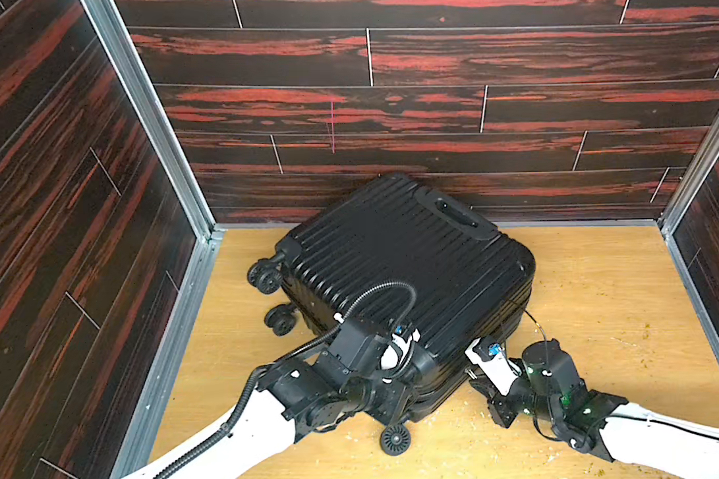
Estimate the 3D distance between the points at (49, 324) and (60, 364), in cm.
6.7
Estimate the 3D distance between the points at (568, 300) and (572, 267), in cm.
9.2
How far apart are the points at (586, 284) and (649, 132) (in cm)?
35.8
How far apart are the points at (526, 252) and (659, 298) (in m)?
0.399
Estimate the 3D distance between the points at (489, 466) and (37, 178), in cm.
85.5
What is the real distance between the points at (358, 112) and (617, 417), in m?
0.738
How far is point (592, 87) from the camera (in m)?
0.956
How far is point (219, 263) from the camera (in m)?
1.165
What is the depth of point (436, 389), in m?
0.817
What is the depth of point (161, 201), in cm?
108.0
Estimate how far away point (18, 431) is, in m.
0.680
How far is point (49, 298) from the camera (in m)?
0.739
